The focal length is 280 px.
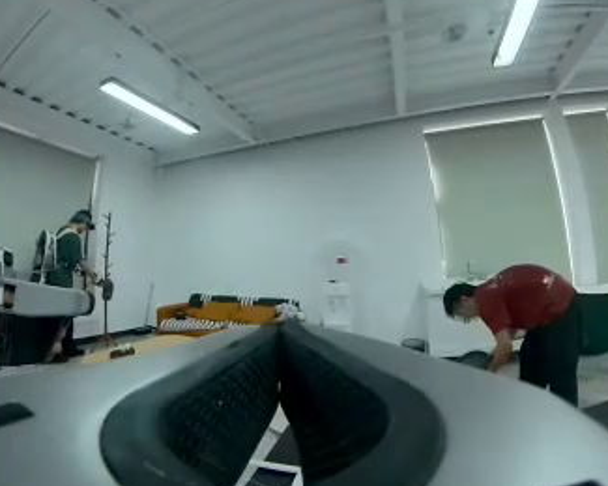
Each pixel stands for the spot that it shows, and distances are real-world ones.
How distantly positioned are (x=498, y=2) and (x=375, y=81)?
1423 mm

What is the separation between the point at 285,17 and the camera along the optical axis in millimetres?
1705

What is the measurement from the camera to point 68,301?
0.238 metres

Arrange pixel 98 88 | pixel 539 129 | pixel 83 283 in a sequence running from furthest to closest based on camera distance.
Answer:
pixel 83 283, pixel 539 129, pixel 98 88

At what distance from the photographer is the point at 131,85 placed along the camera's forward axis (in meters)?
2.328

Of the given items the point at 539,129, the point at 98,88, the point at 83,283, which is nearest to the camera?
the point at 98,88

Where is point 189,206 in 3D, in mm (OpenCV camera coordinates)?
(-1734, -518, 4064)

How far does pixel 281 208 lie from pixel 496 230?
260.4 cm

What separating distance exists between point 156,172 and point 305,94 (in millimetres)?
2944

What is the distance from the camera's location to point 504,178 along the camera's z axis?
9.547ft

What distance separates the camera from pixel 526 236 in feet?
9.316

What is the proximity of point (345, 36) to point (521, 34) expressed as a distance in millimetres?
1378

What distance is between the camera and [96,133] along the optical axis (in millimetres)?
3160

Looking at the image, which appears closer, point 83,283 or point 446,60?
point 446,60

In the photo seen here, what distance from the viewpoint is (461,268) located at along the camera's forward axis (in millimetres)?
3052

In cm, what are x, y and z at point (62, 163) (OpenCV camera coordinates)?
(-320.2, -92.1, 288.3)

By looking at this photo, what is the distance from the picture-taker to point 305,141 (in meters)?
3.585

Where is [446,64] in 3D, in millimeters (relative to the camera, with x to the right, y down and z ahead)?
(1499, -1739, 2361)

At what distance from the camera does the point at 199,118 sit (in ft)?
10.681

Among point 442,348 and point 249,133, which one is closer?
point 442,348

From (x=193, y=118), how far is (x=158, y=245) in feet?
7.059

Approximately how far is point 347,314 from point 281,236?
1.266m
